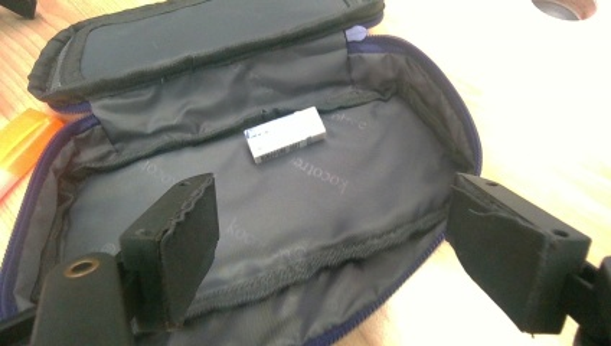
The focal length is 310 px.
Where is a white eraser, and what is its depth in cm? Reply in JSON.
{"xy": [288, 133], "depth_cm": 17.3}
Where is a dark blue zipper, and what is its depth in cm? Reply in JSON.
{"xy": [81, 126], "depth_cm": 17.0}
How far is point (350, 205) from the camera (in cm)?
15.9
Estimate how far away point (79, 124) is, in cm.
17.0
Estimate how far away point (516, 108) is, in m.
0.201
